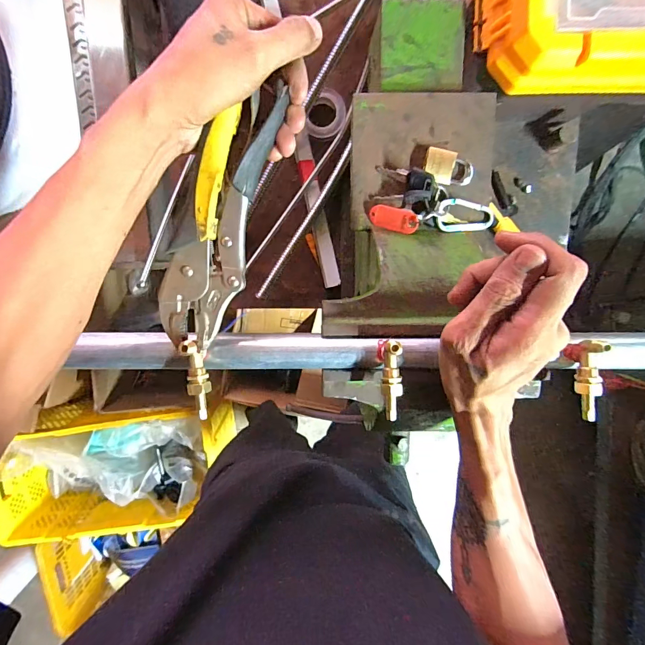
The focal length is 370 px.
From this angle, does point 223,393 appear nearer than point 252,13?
No

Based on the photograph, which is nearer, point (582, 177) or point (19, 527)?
point (19, 527)

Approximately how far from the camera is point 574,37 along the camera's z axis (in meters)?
0.311

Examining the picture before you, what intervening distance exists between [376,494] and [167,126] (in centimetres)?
49.4

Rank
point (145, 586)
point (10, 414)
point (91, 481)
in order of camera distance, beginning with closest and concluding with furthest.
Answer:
point (10, 414)
point (145, 586)
point (91, 481)

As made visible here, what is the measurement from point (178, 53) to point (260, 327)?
0.834 m

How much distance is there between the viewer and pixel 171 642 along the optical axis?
0.692 ft

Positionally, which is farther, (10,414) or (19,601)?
(19,601)

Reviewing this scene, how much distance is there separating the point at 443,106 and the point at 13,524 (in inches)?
56.61

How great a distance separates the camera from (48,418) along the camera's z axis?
3.540ft

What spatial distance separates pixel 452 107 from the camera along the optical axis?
1.123 ft

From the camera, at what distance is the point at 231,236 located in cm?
28.0

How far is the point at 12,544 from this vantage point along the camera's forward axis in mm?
1033

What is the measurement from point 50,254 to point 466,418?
295mm

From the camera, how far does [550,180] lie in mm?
519

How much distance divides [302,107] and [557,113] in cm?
37.9

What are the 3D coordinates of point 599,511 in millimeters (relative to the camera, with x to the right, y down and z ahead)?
(967, 661, 1287)

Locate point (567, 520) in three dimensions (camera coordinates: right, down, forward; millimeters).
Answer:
(930, 753, 1402)

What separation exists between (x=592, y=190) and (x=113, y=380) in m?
1.519

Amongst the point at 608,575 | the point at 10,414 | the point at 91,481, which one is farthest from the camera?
the point at 608,575

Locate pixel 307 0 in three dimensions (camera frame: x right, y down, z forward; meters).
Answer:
(-0.020, -0.430, 0.492)

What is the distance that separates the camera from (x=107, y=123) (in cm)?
22.1

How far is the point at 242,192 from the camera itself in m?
0.272
